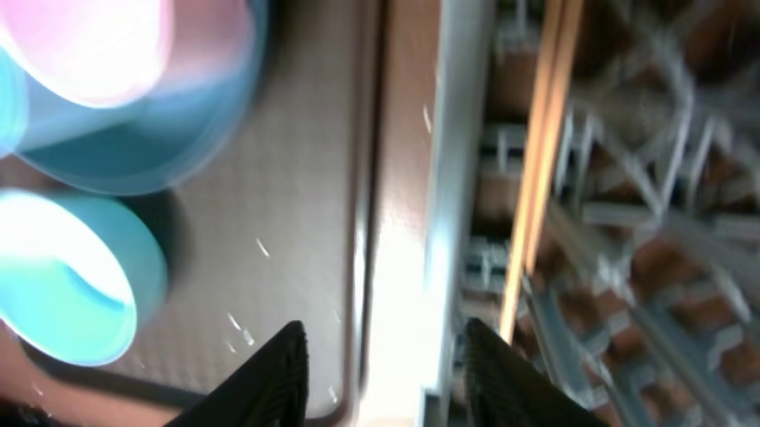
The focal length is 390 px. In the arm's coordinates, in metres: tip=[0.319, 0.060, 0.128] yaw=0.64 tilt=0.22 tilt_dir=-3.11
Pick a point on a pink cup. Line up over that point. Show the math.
Pink cup: pixel (107, 49)
Spot straight below the gripper: (421, 201)
Gap right in the picture ≈ -0.113 m
Gap up in the picture ≈ 0.077 m
Picture right, in the arm's axes = (cos(yaw), sin(yaw)) = (cos(0.64), sin(0.64)) = (0.802, 0.597)
Picture up, in the arm's axes = (-sin(yaw), cos(yaw)) = (-0.597, 0.802)
Move = gap right * picture right + gap up * picture up = -0.113 * (0.802, 0.597) + 0.077 * (-0.597, 0.802) = (-0.137, -0.006) m
Goal = tip + move = (0.319, 0.060) + (-0.137, -0.006) = (0.182, 0.054) m
Length of the move = sqrt((-0.137)^2 + (-0.006)^2) = 0.137 m
Lined up before moving (within 0.02 m)? 0.137 >= 0.02, so no
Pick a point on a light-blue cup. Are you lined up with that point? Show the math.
Light-blue cup: pixel (83, 262)
Spot straight below the gripper: (421, 201)
Gap right in the picture ≈ -0.259 m
Gap up in the picture ≈ -0.064 m
Picture right, in the arm's axes = (cos(yaw), sin(yaw)) = (cos(0.64), sin(0.64)) = (0.802, 0.597)
Picture up, in the arm's axes = (-sin(yaw), cos(yaw)) = (-0.597, 0.802)
Move = gap right * picture right + gap up * picture up = -0.259 * (0.802, 0.597) + (-0.064) * (-0.597, 0.802) = (-0.170, -0.206) m
Goal = tip + move = (0.319, 0.060) + (-0.170, -0.206) = (0.149, -0.146) m
Length of the move = sqrt((-0.170)^2 + (-0.206)^2) = 0.267 m
Lined up (within 0.02 m)? 0.267 >= 0.02, so no
